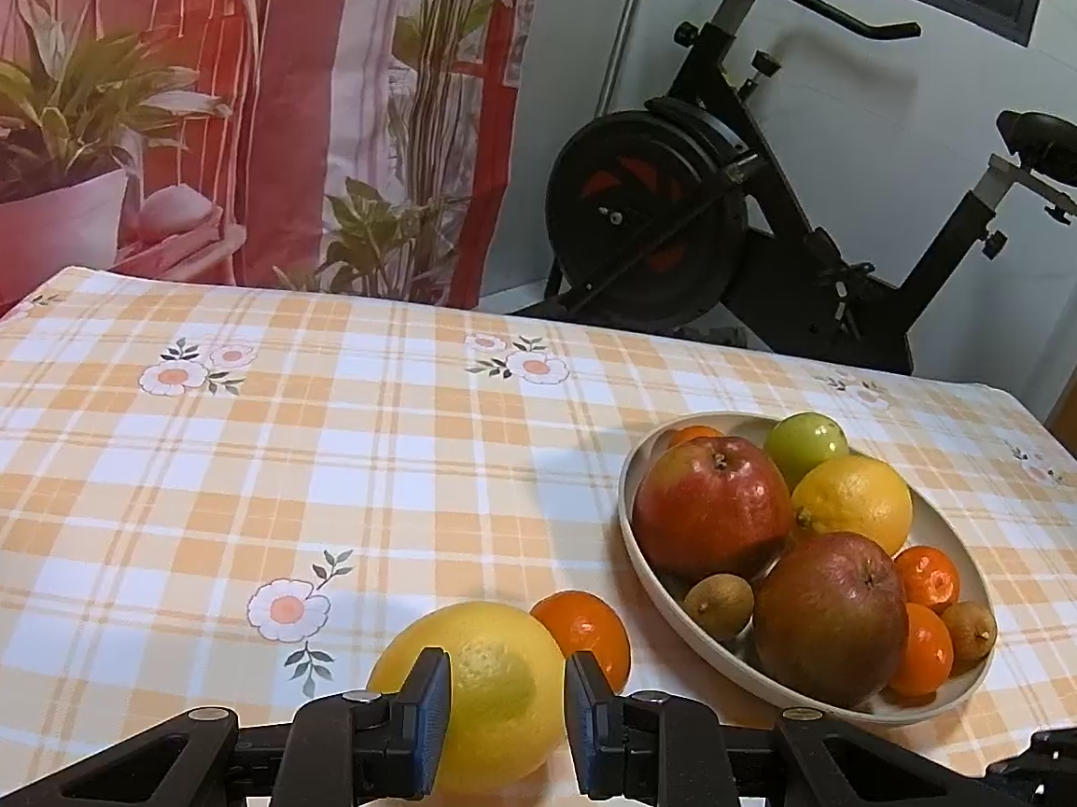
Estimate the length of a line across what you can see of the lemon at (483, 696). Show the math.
Physical size ≈ 5.4 cm
Opposite edges: (430, 614), (531, 770)
Size in the image = √((531 − 430)² + (770 − 614)²) = 186 px
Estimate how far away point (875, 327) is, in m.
1.104
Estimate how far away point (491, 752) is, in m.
0.181
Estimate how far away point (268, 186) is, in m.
0.629
